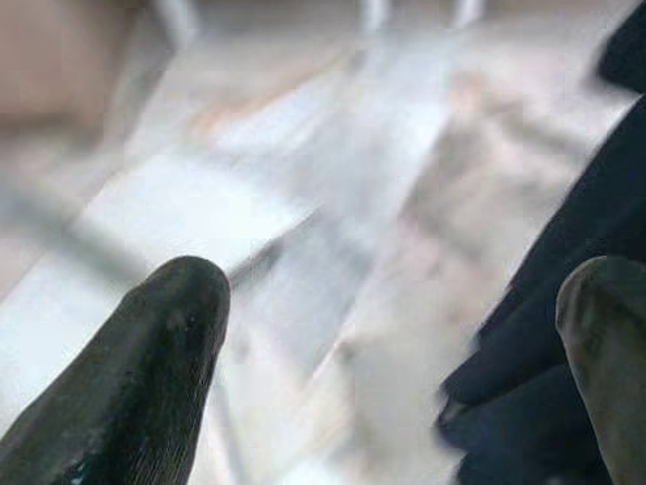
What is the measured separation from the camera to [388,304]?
0.785 metres

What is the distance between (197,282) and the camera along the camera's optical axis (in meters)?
0.089

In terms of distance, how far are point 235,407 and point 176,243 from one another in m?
0.287

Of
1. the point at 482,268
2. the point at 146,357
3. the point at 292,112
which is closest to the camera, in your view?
the point at 146,357

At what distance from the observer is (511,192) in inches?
33.92

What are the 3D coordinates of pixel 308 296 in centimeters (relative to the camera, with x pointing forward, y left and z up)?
(80.1, 2.0, -8.3)

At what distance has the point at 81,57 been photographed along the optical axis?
3.107 ft

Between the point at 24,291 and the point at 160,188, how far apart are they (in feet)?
0.866

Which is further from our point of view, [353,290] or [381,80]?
[381,80]

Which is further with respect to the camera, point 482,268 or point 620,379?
point 482,268

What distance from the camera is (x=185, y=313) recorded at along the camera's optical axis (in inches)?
3.18

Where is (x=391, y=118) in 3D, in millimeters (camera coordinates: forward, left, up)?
(960, -125, 222)

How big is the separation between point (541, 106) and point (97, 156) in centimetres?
80.0

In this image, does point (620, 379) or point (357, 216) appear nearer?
point (620, 379)

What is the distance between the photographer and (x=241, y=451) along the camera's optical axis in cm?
69.0

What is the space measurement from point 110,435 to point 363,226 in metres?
0.802

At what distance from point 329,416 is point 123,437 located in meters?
0.680

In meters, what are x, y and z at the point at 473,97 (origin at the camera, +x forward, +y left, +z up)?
(0.967, -0.278, 0.265)

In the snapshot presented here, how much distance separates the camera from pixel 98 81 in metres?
0.990

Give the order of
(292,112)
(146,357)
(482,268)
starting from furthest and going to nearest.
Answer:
(292,112) → (482,268) → (146,357)

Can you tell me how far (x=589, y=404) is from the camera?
3.53 inches

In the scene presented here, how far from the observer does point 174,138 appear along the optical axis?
3.204ft

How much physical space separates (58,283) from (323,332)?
0.427 m
